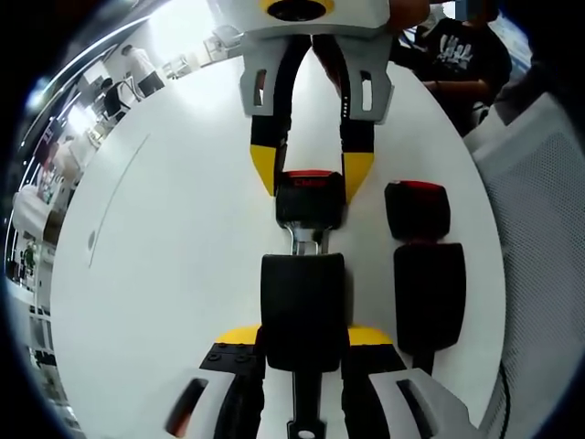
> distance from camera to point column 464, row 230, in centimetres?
14
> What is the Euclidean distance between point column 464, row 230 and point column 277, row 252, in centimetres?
18
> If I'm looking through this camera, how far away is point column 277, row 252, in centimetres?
15
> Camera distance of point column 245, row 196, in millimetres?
171
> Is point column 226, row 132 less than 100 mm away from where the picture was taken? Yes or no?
No.
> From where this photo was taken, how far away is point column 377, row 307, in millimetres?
124
